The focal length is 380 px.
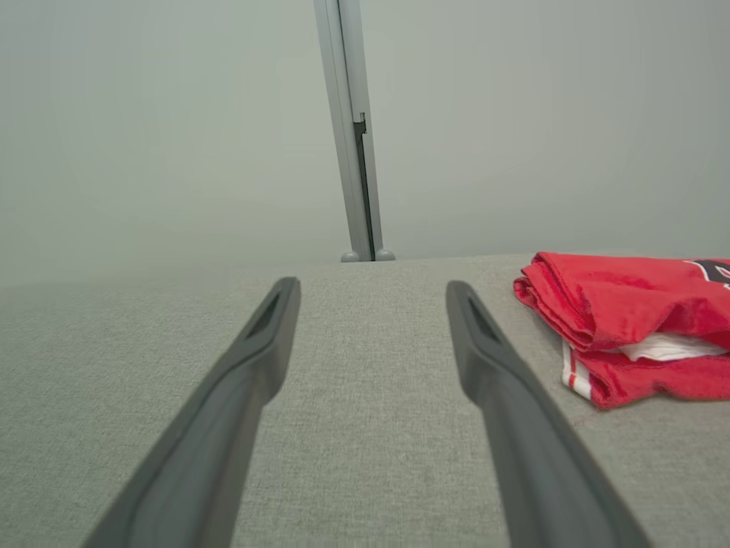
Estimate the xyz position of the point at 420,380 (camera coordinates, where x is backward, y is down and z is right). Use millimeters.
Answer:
(-258, 74, 39)

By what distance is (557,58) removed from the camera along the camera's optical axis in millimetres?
541

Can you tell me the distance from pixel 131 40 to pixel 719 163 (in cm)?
100.8

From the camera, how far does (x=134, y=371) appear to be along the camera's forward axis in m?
0.304

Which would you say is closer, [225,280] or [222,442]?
[222,442]

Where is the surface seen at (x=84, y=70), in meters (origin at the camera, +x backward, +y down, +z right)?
(-0.656, -0.366, -0.505)

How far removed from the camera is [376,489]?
7.78 inches

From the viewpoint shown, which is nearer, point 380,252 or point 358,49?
point 358,49

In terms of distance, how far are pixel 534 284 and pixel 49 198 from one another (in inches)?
38.40

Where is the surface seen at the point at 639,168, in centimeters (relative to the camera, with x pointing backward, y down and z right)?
(-59.5, -17.8, 46.2)

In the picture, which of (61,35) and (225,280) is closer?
(225,280)

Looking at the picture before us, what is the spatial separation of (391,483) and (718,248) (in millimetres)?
786

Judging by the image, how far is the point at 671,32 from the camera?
1.634ft

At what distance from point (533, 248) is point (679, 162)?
0.877ft

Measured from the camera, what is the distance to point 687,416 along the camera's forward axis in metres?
0.211

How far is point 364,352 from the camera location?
29.1 centimetres

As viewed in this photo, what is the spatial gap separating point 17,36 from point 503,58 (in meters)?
0.847

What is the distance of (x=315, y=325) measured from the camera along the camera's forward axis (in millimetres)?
331

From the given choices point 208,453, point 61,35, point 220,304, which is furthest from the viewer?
point 61,35

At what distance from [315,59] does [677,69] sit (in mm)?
558

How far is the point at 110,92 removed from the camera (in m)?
0.668

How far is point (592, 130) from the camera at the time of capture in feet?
1.903

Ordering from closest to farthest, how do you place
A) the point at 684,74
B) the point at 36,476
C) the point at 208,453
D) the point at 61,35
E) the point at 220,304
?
the point at 208,453, the point at 36,476, the point at 220,304, the point at 684,74, the point at 61,35
